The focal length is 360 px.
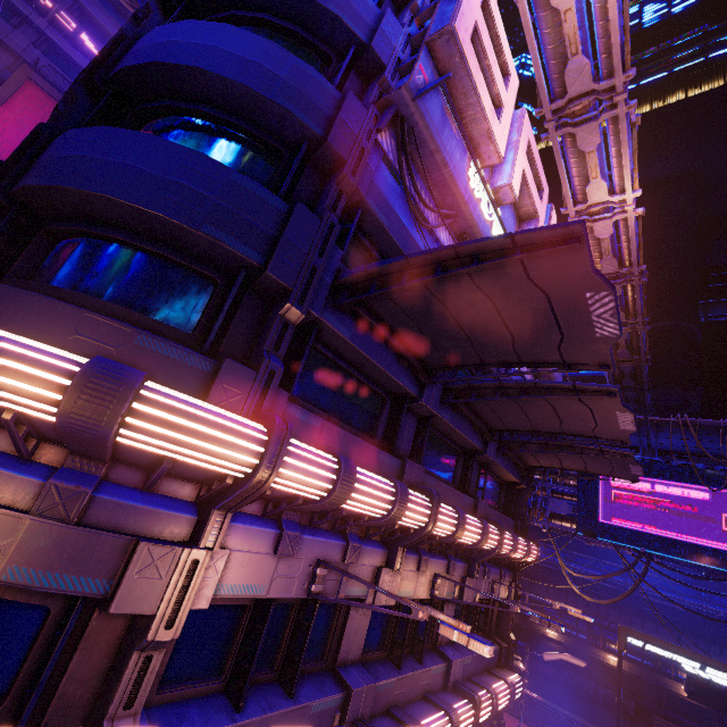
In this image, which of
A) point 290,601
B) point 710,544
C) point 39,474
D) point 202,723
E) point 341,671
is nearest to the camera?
point 39,474

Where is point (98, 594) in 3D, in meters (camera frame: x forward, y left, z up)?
(4.11, 3.00, -2.61)

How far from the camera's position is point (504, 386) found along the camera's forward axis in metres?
9.55

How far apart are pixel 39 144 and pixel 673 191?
8198 cm

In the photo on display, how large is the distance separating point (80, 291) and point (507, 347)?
25.1ft

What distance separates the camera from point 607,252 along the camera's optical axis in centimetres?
1855

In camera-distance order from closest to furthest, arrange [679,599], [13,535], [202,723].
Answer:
[13,535] → [202,723] → [679,599]

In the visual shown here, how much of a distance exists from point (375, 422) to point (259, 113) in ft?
22.9

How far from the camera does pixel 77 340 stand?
4.51m

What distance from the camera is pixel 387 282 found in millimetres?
6676

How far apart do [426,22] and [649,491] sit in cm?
2165

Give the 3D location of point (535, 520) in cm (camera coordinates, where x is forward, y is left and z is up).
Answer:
(2109, -999, -913)

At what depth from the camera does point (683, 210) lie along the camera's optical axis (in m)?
59.8

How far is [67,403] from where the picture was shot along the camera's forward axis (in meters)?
3.69

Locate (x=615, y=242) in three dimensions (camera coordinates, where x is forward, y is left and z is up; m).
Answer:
(18.80, -13.01, 6.26)

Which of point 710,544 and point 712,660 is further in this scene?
point 710,544

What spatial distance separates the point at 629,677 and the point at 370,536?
41122mm

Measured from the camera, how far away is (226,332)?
578 cm

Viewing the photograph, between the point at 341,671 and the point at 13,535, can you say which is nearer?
the point at 13,535

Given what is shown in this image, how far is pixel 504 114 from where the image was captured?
9.79m

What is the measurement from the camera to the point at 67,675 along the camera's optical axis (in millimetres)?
4172

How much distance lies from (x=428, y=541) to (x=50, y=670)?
7.38m

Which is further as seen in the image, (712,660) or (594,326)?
(712,660)
